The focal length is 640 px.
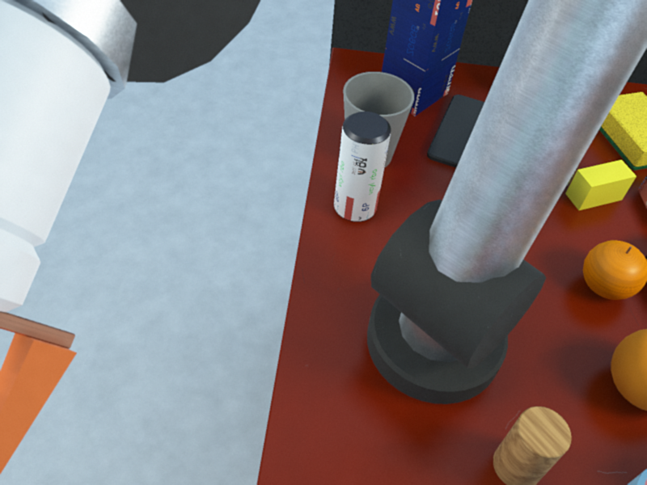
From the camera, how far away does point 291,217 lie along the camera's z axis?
1933 mm

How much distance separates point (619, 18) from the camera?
1.275ft

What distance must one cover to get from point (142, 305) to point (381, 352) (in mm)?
1193

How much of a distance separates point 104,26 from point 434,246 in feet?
1.243

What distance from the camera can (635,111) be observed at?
2.969 ft

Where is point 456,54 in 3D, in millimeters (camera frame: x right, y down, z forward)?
(187, -265, 907)

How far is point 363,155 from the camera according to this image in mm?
700

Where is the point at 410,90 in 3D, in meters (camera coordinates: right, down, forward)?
(0.108, -0.189, 0.797)

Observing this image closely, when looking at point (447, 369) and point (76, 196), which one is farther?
point (76, 196)

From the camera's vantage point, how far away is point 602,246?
0.719 metres

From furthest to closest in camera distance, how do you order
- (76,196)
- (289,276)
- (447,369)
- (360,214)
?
1. (76,196)
2. (289,276)
3. (360,214)
4. (447,369)

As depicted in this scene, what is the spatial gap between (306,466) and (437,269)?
0.720 feet

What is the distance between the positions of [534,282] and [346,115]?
1.141 ft

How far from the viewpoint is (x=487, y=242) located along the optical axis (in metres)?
0.514

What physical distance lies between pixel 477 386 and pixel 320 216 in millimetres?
284

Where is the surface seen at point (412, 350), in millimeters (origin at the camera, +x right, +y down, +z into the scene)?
(88, 107, 639)

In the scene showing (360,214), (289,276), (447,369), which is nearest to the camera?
(447,369)

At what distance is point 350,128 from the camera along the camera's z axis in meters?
0.695

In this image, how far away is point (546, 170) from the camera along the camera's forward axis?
1.523ft

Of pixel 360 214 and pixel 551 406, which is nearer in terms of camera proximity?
pixel 551 406

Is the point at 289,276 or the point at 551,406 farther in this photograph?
the point at 289,276

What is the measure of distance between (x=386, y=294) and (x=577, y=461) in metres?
0.243

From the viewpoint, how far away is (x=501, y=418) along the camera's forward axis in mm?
637
